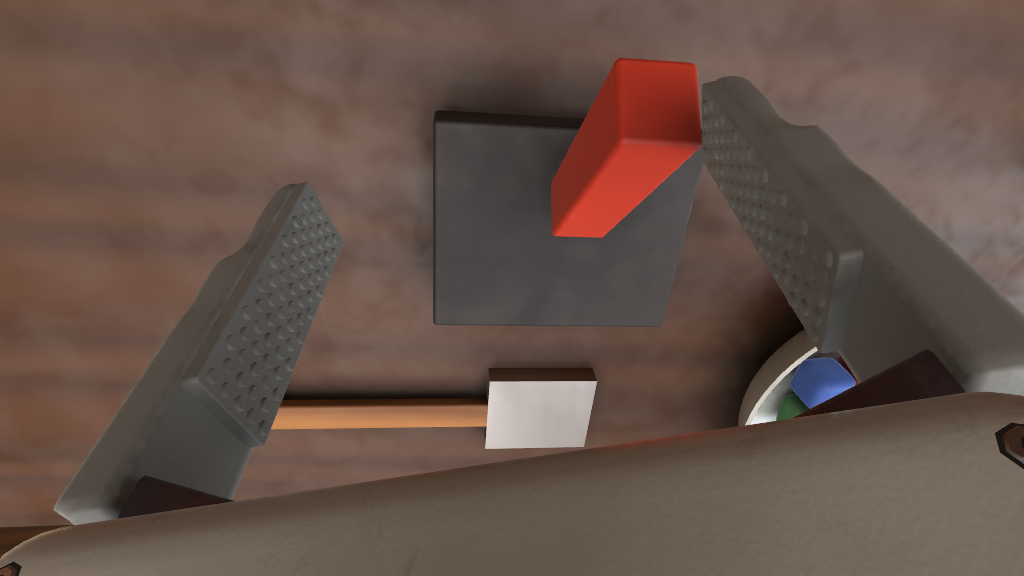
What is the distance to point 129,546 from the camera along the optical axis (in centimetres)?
5.3

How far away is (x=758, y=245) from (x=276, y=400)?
106mm

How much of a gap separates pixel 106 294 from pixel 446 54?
0.231 m

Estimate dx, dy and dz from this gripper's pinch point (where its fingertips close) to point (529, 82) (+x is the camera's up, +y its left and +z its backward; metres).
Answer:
(0.069, -0.011, -0.115)

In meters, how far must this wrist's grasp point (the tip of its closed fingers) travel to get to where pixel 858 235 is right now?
0.088

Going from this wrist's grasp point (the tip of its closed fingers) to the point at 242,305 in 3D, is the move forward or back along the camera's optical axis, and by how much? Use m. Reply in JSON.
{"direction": "back", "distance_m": 0.036}

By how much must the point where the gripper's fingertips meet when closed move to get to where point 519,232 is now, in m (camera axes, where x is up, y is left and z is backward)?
(-0.004, -0.006, -0.119)

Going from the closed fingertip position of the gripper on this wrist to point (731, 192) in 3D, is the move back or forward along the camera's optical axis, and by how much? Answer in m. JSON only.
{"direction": "back", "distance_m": 0.024}

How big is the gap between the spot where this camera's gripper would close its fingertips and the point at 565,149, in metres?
0.109

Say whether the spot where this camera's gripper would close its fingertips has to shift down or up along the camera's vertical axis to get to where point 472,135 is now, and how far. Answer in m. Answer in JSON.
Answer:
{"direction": "up", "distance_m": 0.037}

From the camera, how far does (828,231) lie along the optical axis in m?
0.080

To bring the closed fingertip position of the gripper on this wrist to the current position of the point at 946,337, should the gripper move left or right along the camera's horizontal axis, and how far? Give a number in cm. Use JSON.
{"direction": "right", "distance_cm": 5.3}

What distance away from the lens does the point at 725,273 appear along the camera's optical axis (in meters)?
0.325

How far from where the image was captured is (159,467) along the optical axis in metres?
0.085

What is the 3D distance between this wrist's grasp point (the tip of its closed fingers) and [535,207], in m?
0.114

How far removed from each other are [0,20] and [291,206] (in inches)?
8.23

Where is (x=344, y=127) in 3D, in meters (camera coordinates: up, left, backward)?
(0.080, 0.083, -0.260)

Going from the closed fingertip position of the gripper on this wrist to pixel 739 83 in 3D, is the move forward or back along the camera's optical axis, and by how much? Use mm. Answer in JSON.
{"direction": "back", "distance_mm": 21}

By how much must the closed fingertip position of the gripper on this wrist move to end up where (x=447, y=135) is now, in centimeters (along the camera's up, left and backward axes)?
(3.7, 2.7, -9.2)

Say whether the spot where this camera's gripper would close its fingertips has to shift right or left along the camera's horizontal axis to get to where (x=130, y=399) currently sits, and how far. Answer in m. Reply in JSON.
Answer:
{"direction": "left", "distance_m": 0.064}
